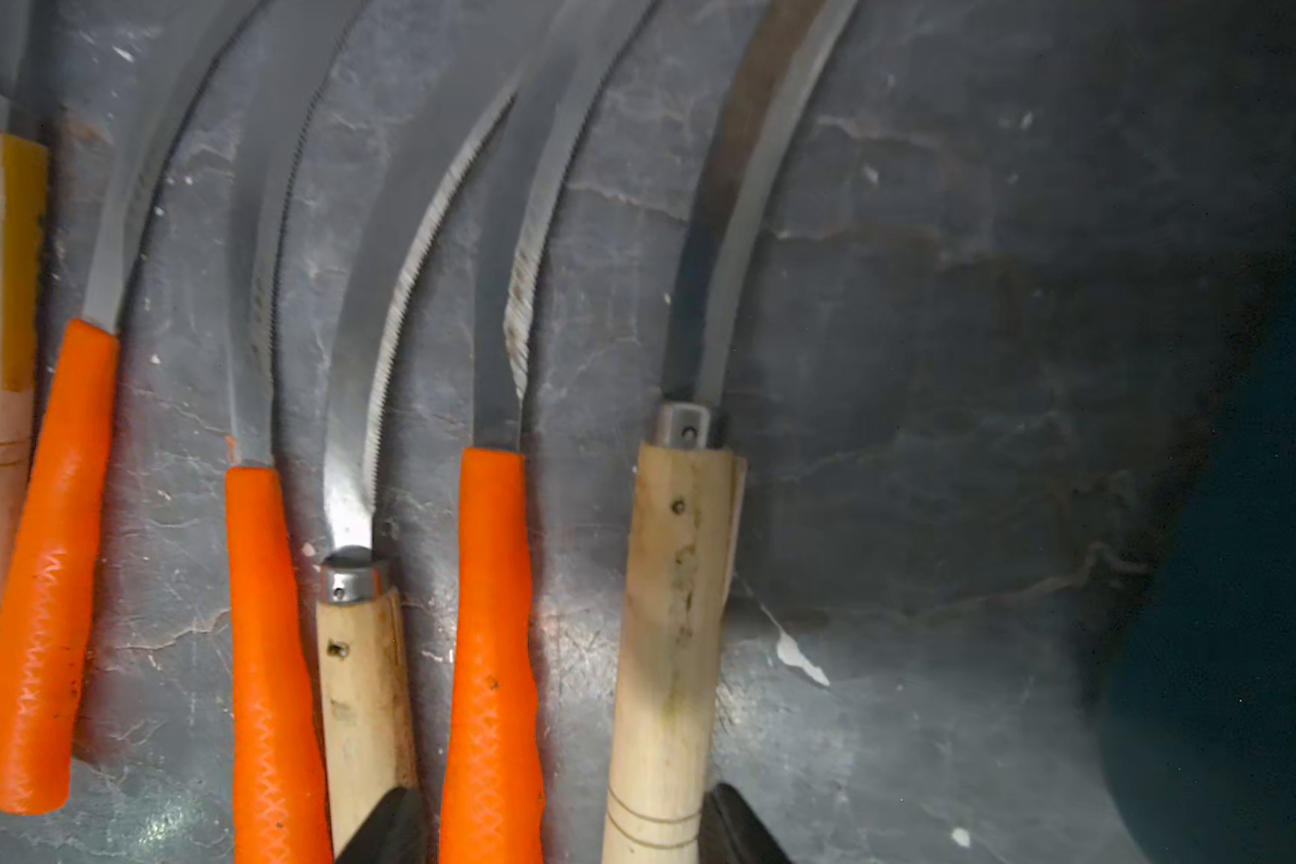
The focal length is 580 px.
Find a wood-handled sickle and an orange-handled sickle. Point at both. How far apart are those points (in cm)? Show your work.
Wood-handled sickle: at (689, 474), depth ≈ 11.9 cm
Orange-handled sickle: at (38, 656), depth ≈ 17.2 cm
Gap across the image ≈ 19.0 cm
Depth gap = 17.2 - 11.9 = 5.3 cm
Total distance = √(gap across the image² + depth gap²) = √(19.0² + 5.3²) = 19.7 cm
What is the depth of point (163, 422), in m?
0.167
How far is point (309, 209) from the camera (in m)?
0.147
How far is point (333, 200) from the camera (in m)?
0.145
